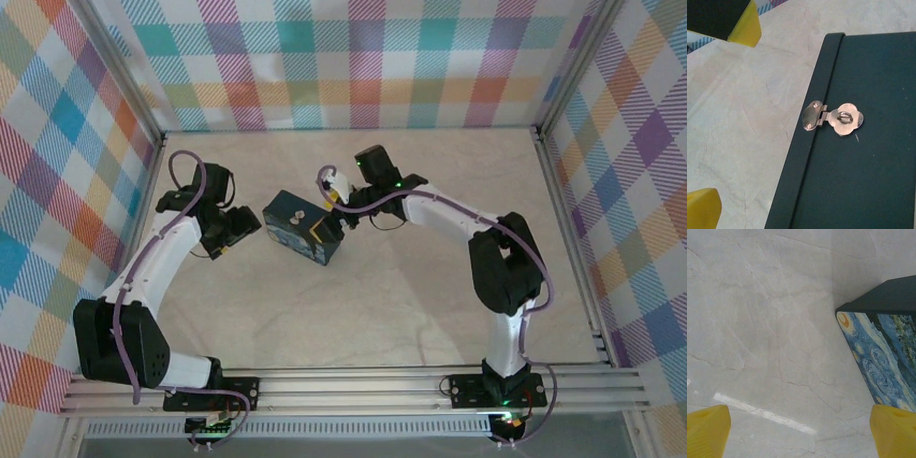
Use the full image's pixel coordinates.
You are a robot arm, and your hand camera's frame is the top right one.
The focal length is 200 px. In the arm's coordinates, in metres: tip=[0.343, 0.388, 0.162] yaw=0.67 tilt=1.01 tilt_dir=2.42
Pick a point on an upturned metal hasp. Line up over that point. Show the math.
Upturned metal hasp: pixel (833, 118)
Spot straight below the gripper: (829, 203)
Offset right in the image ≈ 0.006 m
Offset up in the image ≈ 0.050 m
Image right, in the arm's axes = (cos(yaw), sin(yaw)) = (cos(0.67), sin(0.67)) = (0.784, 0.621)
Image up, in the arm's axes = (-sin(yaw), cos(yaw)) = (-0.621, 0.784)
Move = offset right · image right + offset up · image up = 0.006 · (0.784, 0.621) + 0.050 · (-0.621, 0.784) = (-0.026, 0.043) m
Goal = tip + move = (0.343, 0.388) + (-0.026, 0.043) = (0.317, 0.431) m
Distance to move = √((-0.026)² + 0.043²) = 0.050 m
Already lined up (within 0.02 m)? 0.050 ≥ 0.02, so no
